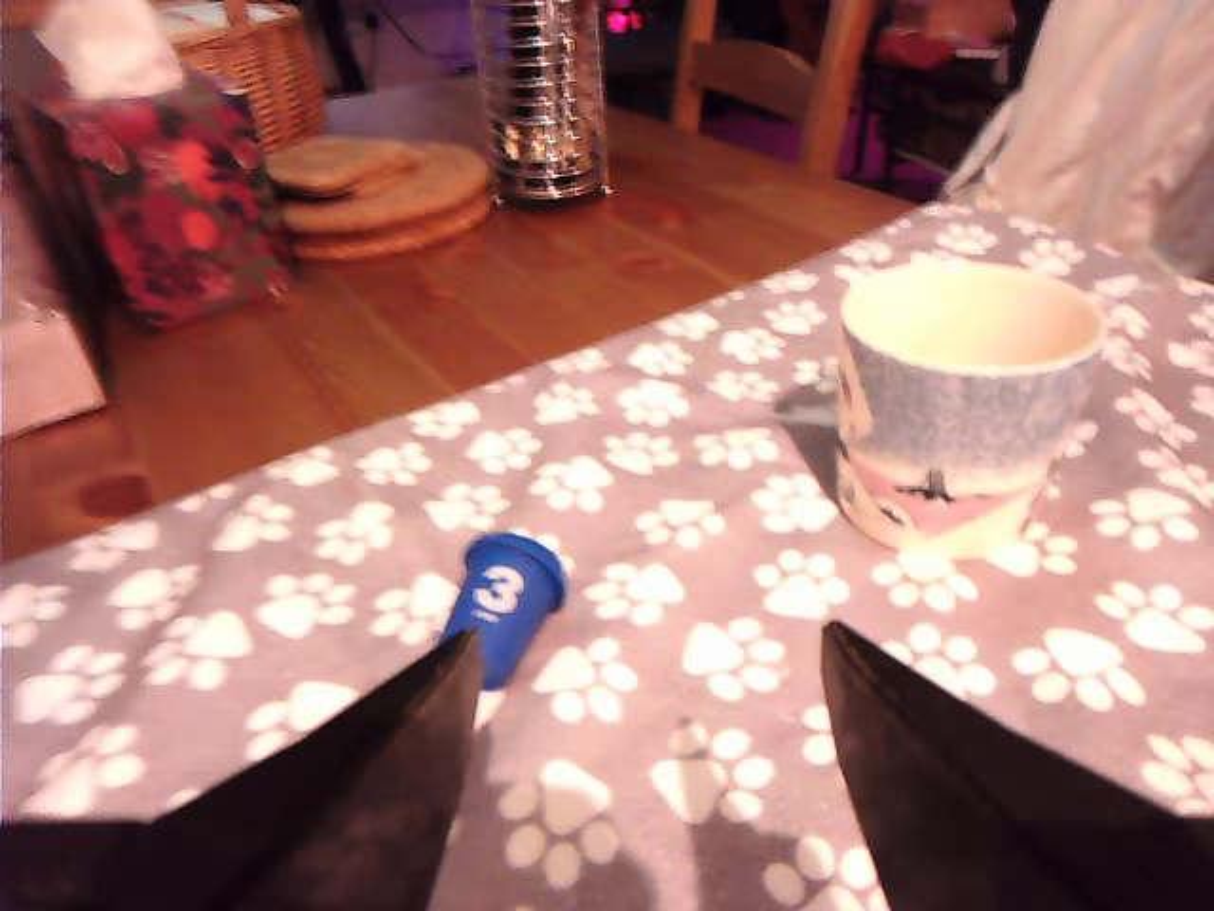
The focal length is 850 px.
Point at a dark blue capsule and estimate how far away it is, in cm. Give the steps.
Pixel: (503, 598)
Edges: (461, 583), (536, 634)
Size in pixels = √((536 - 461)² + (634 - 583)²) = 91 px
True size ≈ 2.8 cm
Distance = focal length × true size / size in pixels = 850 × 2.8 / 91 = 26.2 cm
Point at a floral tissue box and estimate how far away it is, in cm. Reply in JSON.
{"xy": [167, 190], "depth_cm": 47.1}
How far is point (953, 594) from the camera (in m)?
0.285
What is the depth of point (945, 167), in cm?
230.2
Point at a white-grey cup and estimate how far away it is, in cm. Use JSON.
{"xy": [968, 409], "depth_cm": 26.1}
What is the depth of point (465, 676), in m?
0.118
